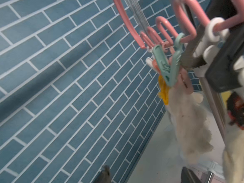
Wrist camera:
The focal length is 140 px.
point x=36, y=78 depth value	45.2 centimeters
shallower of point x=42, y=28 and point x=143, y=19	Point x=42, y=28
estimated 3D distance, point x=42, y=28 to point x=36, y=78	14.7 centimeters
spatial distance point x=16, y=112 to point x=152, y=169	47.6 centimeters
